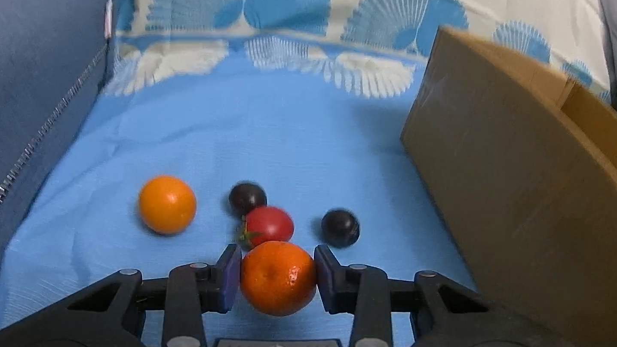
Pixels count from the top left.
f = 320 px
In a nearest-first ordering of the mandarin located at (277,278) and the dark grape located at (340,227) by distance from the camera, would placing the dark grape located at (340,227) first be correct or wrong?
wrong
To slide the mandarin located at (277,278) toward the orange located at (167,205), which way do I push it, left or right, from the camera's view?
left
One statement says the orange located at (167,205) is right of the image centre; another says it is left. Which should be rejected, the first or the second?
the first
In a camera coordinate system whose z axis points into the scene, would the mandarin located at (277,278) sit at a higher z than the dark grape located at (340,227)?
no
